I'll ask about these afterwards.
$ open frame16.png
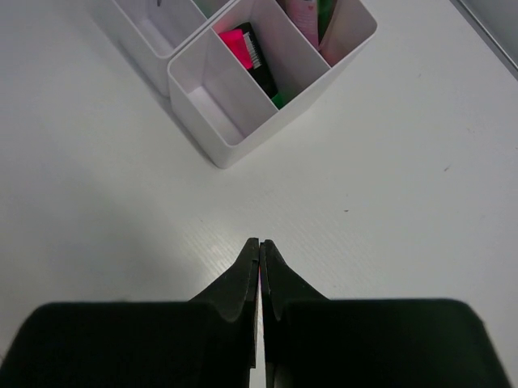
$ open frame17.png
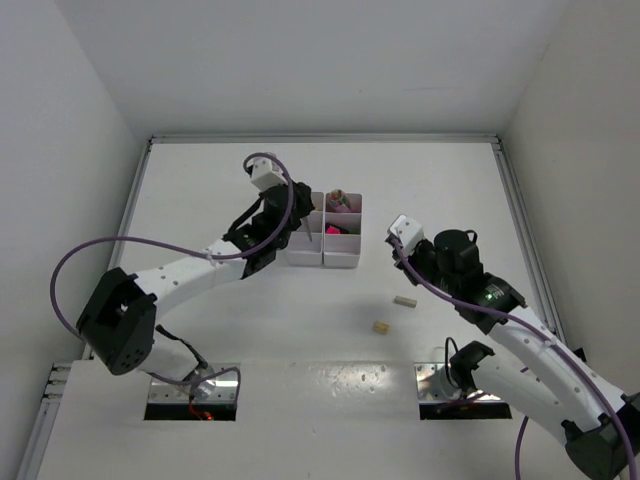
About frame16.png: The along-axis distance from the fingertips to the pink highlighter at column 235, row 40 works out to 20.1 centimetres.
